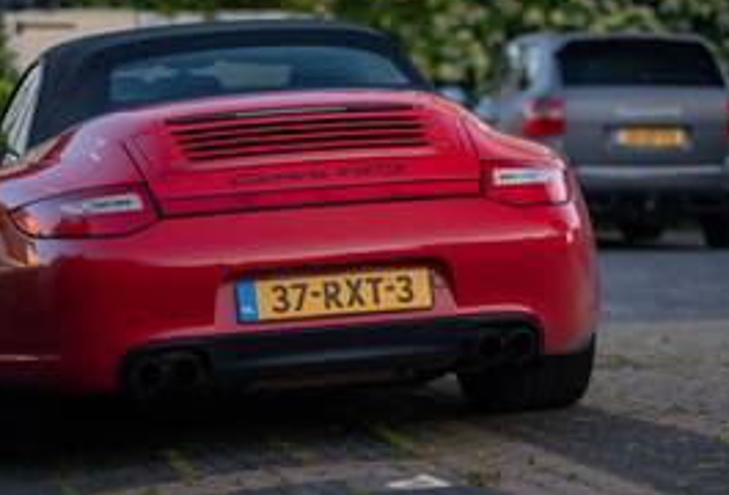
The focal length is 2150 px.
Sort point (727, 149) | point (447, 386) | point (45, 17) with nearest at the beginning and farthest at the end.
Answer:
point (447, 386) → point (727, 149) → point (45, 17)

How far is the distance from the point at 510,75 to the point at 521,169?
13523mm

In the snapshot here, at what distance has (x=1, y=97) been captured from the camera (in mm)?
13239

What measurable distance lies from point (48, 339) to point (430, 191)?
4.40 feet

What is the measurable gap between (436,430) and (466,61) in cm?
1971

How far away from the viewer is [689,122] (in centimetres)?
1930

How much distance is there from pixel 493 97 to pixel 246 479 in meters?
14.6

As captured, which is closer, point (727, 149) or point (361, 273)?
point (361, 273)

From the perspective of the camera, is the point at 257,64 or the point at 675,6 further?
the point at 675,6

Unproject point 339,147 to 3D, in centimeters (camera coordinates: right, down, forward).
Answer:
(-8, -33, 714)

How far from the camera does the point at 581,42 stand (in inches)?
782

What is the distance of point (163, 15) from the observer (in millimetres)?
29809

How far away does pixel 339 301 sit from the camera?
6.95 metres

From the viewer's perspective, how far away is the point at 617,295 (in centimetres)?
1446

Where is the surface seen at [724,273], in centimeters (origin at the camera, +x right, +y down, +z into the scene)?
(274, 20, 1634)

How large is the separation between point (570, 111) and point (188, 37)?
11479 millimetres

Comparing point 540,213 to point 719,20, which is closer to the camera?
point 540,213

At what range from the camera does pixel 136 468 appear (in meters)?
7.24

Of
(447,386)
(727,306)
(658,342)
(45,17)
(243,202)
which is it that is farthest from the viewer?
(45,17)

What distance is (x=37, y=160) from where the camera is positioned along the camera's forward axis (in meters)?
7.33

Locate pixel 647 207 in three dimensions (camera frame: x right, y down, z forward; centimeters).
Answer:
(255, -36, 1932)

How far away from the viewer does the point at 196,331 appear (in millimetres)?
6841

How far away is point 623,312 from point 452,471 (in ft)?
21.3
